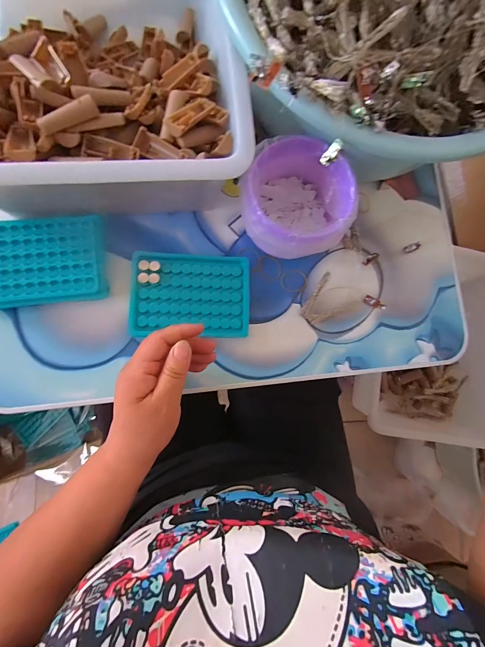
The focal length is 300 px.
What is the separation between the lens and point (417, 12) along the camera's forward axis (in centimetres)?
24.8

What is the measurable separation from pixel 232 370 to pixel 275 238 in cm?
16.1

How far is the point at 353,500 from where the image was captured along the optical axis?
1.281 ft

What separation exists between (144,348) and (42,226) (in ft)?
0.617

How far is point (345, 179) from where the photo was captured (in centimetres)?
30.9

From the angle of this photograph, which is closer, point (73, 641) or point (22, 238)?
point (73, 641)

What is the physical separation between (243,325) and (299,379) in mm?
96

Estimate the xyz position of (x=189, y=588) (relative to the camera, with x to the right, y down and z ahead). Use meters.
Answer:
(-0.033, 0.166, 0.188)

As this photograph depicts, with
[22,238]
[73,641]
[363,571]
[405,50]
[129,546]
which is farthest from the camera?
[22,238]

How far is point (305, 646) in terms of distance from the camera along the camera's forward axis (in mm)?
170

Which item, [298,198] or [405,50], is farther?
[298,198]

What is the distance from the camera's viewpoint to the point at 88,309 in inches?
13.28

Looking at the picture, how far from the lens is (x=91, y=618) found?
0.556 feet

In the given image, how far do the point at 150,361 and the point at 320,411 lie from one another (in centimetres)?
26.2

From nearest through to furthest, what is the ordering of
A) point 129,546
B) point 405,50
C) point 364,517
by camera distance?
point 129,546
point 405,50
point 364,517

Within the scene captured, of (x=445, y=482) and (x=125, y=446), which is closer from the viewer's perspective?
(x=125, y=446)

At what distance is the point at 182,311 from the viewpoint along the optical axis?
1.122 feet

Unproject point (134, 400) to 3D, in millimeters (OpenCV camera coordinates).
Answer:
(-89, 64, 247)

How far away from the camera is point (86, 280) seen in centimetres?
31.7

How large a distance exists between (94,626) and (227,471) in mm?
206

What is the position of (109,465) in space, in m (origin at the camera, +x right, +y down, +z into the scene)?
(-0.111, 0.118, 0.249)

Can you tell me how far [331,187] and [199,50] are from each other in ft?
0.624

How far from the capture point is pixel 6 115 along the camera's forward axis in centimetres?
27.0
